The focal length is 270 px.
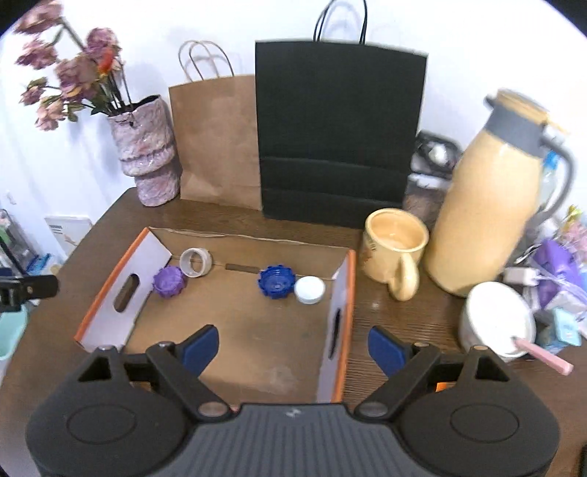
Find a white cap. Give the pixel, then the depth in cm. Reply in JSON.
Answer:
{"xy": [309, 289], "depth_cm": 38.7}

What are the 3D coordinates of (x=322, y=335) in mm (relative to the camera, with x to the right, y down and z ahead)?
(37, 93, 355)

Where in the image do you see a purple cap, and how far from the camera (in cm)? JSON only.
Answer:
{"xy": [169, 281], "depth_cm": 39.3}

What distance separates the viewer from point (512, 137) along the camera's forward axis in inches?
8.75

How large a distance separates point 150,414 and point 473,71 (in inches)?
23.19

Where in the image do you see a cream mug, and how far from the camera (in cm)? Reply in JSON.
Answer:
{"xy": [394, 253], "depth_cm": 36.0}

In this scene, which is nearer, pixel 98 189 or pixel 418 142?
pixel 418 142

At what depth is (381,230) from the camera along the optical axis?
423 millimetres

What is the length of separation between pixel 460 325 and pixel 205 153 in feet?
1.774

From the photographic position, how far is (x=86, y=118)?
1.700 feet

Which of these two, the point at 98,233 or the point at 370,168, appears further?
the point at 98,233

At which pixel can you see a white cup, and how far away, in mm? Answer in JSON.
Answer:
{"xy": [497, 319], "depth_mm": 291}

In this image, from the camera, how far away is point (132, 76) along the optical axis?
1.406 feet

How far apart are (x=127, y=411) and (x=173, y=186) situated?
618 millimetres

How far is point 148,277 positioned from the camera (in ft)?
1.302

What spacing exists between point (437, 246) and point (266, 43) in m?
0.406

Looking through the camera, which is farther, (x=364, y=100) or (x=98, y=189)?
(x=98, y=189)

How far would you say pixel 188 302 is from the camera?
0.390 metres

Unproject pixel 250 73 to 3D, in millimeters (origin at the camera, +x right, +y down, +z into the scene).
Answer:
(-84, -362, 418)

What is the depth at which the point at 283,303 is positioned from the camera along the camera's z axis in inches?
15.31

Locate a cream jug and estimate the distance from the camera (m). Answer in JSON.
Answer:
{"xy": [492, 201], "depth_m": 0.273}

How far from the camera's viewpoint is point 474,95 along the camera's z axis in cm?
35.2

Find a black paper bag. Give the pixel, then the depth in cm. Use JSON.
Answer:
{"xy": [334, 135], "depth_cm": 38.7}
